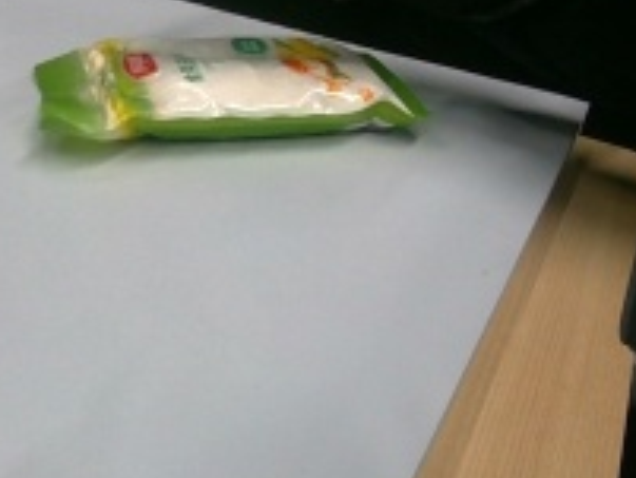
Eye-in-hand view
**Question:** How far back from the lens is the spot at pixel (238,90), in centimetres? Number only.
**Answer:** 38.5

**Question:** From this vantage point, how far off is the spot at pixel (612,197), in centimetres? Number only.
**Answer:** 44.8

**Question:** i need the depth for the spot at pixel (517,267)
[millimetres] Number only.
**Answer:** 341

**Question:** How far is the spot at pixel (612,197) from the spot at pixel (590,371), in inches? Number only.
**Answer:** 6.7

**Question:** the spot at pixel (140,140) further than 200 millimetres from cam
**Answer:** yep

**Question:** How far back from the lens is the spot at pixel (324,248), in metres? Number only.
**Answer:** 0.320

